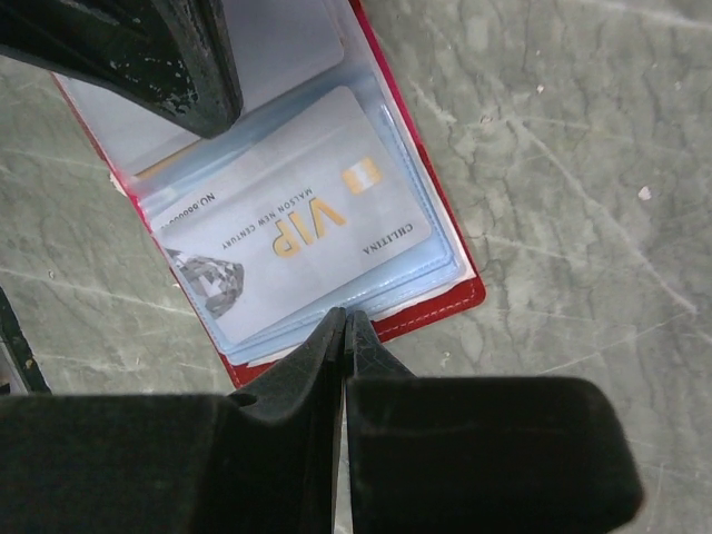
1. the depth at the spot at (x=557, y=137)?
About 13.8 cm.
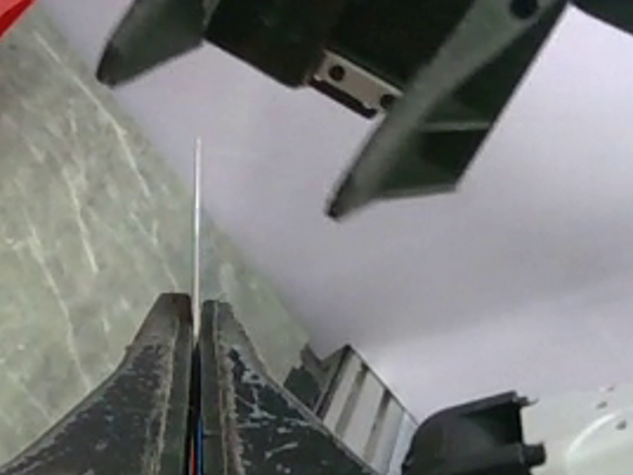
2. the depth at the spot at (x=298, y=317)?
About 77.2 cm.
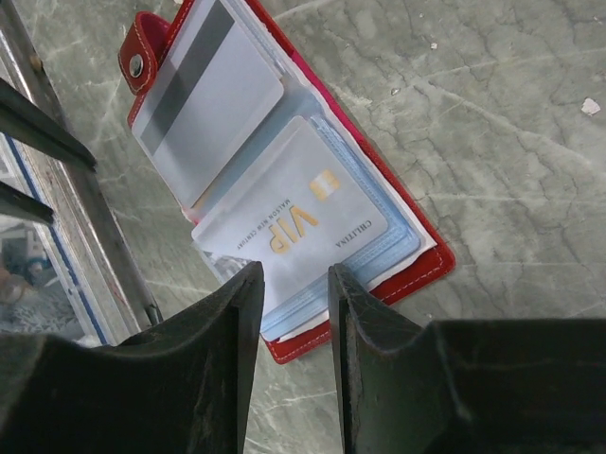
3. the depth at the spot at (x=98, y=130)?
About 23.5 cm.
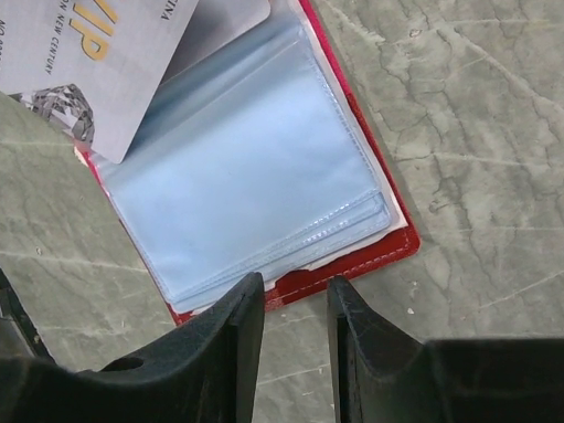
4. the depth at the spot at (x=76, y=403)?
About 3.8 cm.
